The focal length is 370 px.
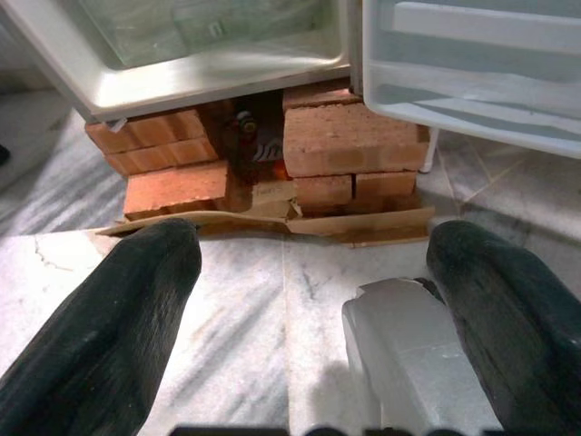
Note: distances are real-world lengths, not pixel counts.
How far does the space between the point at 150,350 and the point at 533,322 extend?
68 millimetres

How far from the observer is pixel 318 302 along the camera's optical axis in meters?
0.628

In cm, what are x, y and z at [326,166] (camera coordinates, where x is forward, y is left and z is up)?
(57.4, -5.1, 8.0)

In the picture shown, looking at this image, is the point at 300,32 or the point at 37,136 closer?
the point at 300,32

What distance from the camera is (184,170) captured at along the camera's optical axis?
0.732 m

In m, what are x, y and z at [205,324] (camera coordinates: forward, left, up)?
(0.639, 0.151, -0.183)

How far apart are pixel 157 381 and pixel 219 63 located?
1.949ft

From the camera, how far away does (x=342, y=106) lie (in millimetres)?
579

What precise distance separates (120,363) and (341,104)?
569 millimetres

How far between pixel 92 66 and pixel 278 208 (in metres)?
0.393

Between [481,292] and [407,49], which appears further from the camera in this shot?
[407,49]

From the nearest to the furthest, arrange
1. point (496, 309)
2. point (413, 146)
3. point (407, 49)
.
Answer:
point (496, 309) → point (407, 49) → point (413, 146)

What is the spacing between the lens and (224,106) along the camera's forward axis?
758mm

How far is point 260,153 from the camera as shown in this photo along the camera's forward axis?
0.809 meters

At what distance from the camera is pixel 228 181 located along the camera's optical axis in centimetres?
71.6

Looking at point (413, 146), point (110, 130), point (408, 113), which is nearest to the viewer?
point (408, 113)

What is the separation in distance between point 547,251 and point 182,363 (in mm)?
633

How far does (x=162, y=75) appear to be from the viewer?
23.69 inches

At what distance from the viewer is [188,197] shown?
69.9 cm

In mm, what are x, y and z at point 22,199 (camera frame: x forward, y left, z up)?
(866, 637, 46)

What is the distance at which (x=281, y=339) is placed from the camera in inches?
23.82

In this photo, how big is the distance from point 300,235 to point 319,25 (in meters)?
0.357
